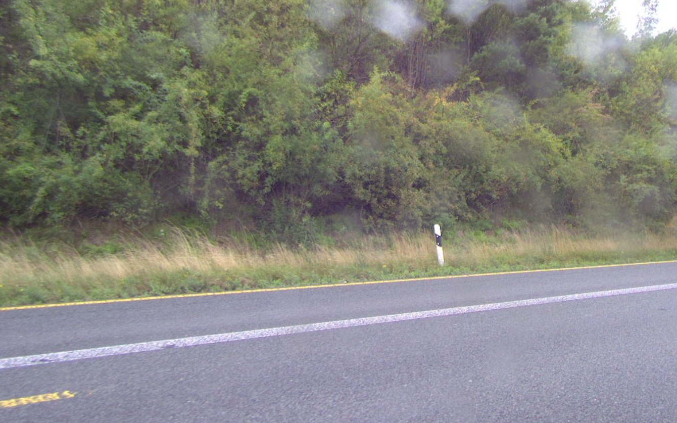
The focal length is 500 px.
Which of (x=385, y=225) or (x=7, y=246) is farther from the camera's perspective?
(x=385, y=225)

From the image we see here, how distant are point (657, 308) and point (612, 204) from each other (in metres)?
13.5

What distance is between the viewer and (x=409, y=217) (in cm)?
1437

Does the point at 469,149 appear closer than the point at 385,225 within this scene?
No

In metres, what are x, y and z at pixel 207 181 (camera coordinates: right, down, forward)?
(-3.10, -0.70, 12.30)

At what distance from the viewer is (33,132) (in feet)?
38.9

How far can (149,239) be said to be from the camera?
11.4m

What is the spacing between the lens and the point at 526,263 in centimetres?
1174

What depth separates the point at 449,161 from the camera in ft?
51.5

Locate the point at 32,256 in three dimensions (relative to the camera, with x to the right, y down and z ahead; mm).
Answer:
(-5368, 763, 9379)

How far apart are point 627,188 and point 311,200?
42.9ft

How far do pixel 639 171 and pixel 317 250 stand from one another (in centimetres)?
1552

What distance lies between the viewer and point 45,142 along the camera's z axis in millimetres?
11858

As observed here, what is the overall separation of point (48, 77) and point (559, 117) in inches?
693

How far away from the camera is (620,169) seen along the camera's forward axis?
20.1 m

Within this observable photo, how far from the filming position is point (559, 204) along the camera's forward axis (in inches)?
713

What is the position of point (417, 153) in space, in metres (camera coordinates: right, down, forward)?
(2.43, -1.71, 15.10)

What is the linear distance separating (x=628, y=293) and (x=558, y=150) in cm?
1337

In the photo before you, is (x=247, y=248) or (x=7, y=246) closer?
(x=7, y=246)

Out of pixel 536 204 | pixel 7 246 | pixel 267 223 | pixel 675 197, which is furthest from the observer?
pixel 675 197

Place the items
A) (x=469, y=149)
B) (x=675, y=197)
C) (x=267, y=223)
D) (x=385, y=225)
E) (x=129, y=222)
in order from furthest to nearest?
(x=675, y=197), (x=469, y=149), (x=385, y=225), (x=267, y=223), (x=129, y=222)

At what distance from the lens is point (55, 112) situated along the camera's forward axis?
39.4ft

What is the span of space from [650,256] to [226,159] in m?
11.8
